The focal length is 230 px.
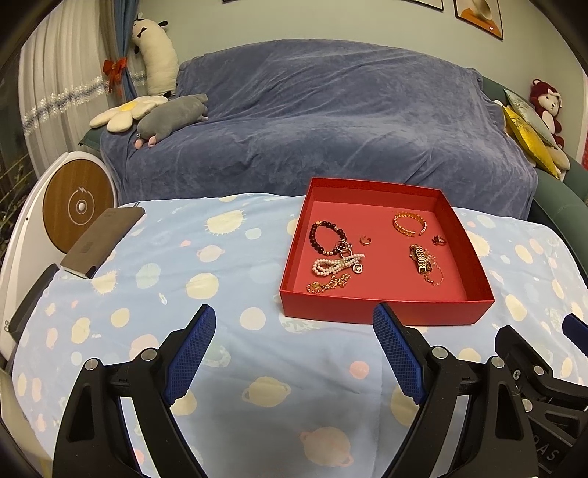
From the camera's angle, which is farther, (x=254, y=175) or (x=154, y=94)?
(x=154, y=94)

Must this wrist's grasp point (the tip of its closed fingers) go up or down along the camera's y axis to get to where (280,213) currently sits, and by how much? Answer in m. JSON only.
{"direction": "up", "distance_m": 0.093}

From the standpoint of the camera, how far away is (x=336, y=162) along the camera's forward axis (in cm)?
76.7

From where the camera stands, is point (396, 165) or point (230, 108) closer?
point (396, 165)

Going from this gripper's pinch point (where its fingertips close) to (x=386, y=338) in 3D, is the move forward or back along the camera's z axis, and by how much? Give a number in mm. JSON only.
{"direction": "back", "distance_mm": 42}

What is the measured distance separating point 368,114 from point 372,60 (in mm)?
411

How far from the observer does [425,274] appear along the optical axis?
0.893 feet

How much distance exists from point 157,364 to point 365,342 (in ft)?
0.676

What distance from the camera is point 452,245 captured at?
0.951 ft

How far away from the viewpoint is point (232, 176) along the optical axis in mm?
845

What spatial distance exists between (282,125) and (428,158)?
0.593m

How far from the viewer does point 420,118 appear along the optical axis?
87.7 centimetres

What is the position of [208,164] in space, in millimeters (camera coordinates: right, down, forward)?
(-348, -330, 827)

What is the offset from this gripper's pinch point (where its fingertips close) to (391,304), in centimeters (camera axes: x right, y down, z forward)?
(9.1, 2.0, 6.8)

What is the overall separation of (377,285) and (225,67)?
59.93 inches

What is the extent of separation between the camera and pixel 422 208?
37.0 cm

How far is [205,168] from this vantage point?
0.833 metres

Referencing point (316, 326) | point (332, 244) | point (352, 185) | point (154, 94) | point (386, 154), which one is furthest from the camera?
point (154, 94)

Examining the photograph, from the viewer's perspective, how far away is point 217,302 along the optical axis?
0.857ft

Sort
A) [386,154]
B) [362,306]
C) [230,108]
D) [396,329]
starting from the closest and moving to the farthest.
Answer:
1. [396,329]
2. [362,306]
3. [386,154]
4. [230,108]

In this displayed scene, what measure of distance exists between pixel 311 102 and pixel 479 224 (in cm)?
95.6

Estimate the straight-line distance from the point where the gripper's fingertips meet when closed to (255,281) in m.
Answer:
0.161

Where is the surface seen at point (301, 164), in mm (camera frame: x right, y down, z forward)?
(24, -299, 787)

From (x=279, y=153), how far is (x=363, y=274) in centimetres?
63.9

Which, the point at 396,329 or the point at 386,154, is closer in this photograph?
the point at 396,329

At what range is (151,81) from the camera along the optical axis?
1105mm

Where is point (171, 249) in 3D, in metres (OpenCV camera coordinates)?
(-0.202, 0.003, 0.333)
